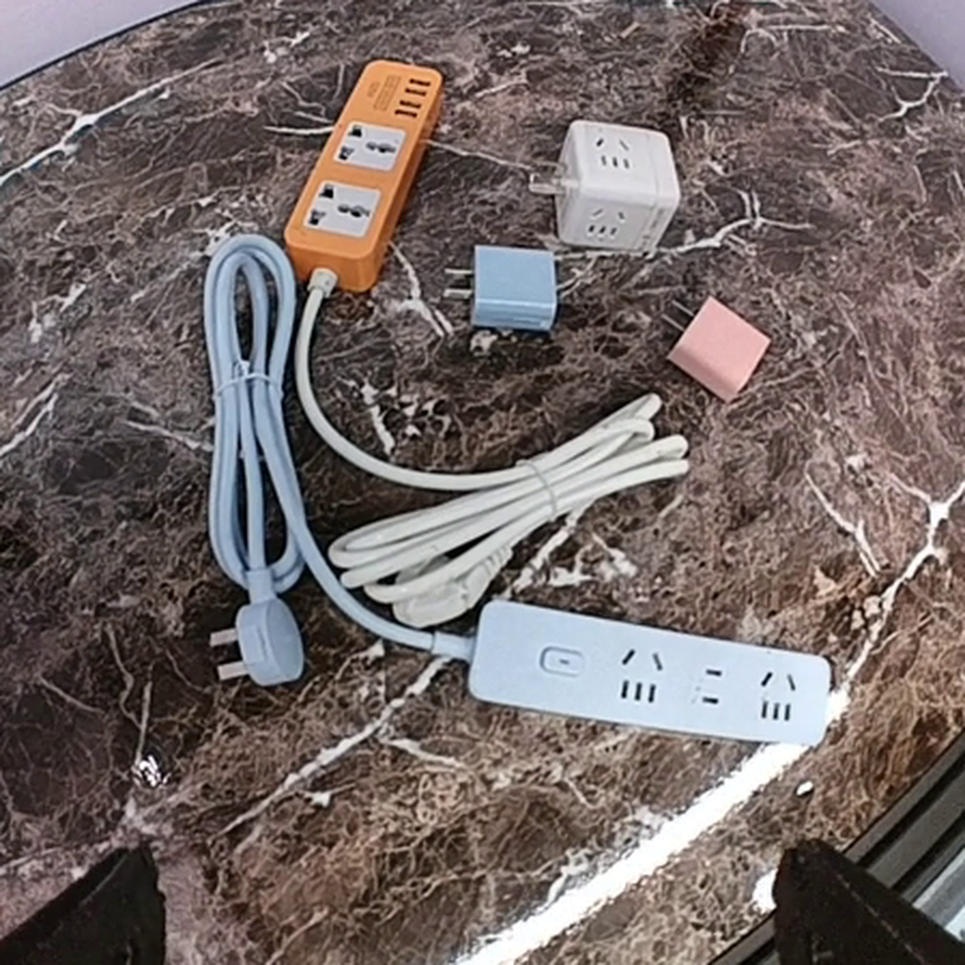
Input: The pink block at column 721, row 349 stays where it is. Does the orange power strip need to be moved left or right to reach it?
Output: Right
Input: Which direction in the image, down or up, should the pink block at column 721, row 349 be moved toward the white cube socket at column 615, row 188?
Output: Up
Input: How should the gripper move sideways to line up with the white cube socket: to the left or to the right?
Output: Right
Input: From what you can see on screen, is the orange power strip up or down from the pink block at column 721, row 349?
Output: Up
